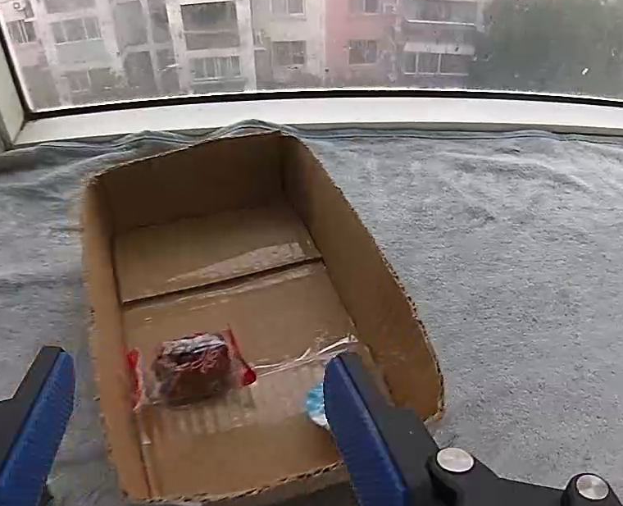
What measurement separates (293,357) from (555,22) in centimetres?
44.5

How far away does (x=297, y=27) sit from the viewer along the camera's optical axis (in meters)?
0.456

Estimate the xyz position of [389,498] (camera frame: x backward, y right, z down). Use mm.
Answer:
(-75, 14, 39)

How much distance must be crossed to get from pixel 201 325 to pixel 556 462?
0.255 metres

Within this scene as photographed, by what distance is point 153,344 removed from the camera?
0.320 meters

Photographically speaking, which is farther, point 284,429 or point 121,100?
point 121,100

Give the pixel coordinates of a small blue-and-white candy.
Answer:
[313,406]

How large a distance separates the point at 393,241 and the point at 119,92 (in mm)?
318

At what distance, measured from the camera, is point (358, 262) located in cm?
32.8

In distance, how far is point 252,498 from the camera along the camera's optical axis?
0.210 m

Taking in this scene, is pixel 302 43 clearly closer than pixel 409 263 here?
No

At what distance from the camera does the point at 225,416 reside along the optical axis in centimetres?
28.7

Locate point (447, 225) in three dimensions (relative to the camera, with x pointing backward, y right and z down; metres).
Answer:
(-0.413, 0.114, -0.021)

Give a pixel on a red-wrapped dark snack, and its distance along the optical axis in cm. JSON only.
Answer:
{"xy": [190, 369], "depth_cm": 27.6}

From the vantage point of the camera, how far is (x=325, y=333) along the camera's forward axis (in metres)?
0.334

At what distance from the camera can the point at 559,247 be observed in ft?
1.313

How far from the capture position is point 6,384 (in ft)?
0.951

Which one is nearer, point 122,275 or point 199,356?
point 199,356

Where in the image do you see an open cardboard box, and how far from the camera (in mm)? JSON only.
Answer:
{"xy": [389, 287], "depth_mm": 297}

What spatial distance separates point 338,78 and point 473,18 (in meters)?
0.159
